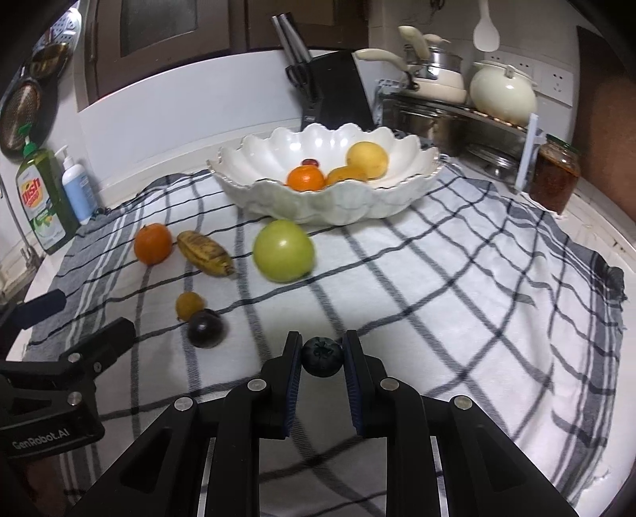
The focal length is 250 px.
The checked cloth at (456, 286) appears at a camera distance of 18.7 centimeters.
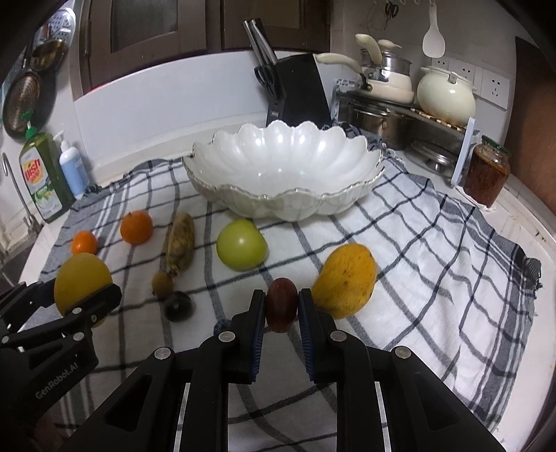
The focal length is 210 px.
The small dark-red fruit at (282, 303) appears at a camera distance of 11.4 centimeters.
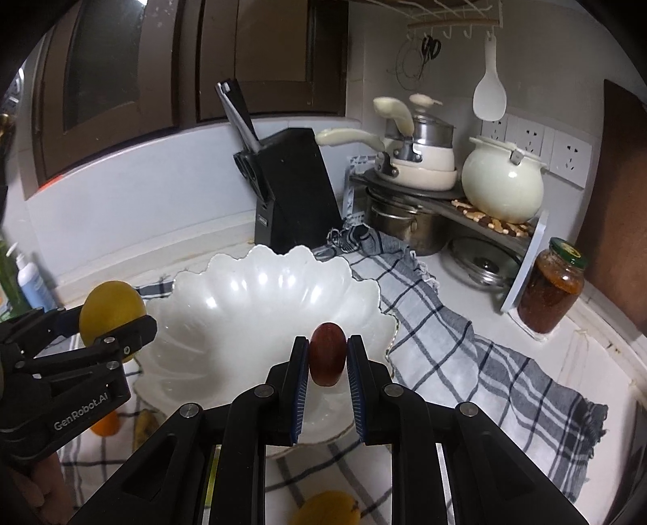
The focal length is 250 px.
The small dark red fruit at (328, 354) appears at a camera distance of 11.4 centimeters.
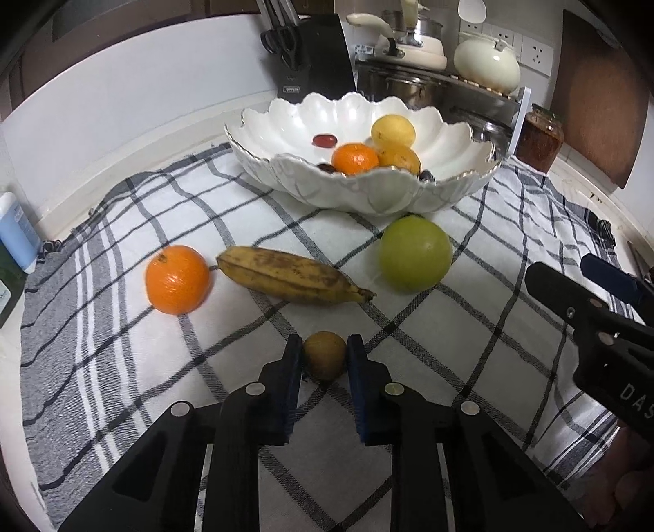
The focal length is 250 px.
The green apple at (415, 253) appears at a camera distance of 13.9 centimeters.
